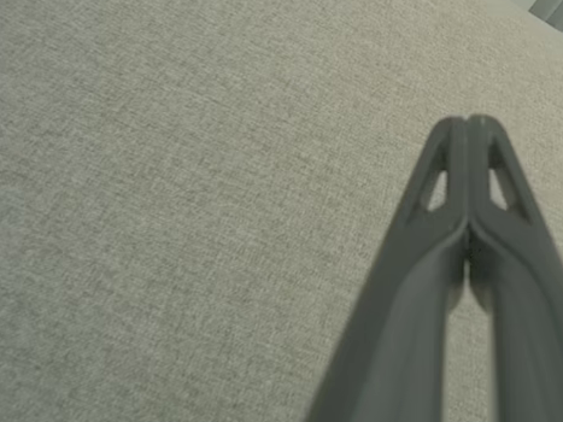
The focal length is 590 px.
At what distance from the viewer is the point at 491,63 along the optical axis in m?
0.354

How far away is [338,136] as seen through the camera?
0.265 meters

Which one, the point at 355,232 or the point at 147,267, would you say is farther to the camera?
the point at 355,232

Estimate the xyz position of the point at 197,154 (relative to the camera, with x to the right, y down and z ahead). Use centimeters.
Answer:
(-3.0, -2.2, 23.8)

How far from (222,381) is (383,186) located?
4.04 inches

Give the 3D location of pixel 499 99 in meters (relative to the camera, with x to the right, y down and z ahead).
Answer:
(0.128, -0.064, 0.328)

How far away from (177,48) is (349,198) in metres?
0.098

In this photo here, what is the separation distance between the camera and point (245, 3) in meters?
0.298

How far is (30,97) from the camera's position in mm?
231

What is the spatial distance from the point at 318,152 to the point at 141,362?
104 millimetres

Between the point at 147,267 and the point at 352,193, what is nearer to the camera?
the point at 147,267

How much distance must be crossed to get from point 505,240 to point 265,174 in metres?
0.173

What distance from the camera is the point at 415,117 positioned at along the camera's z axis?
29.0 cm

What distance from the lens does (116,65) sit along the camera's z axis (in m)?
0.250

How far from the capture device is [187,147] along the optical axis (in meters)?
0.239

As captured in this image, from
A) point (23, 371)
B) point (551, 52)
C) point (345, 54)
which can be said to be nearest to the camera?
point (23, 371)

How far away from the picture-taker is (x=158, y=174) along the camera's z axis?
9.04 inches

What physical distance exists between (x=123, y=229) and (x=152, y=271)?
0.017 m

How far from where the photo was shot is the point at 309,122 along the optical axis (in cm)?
26.5

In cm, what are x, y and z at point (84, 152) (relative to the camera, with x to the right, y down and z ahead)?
(-6.5, -2.1, 22.6)

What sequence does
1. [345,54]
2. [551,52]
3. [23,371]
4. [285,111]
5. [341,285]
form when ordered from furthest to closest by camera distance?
1. [551,52]
2. [345,54]
3. [285,111]
4. [341,285]
5. [23,371]

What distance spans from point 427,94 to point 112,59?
5.96 inches
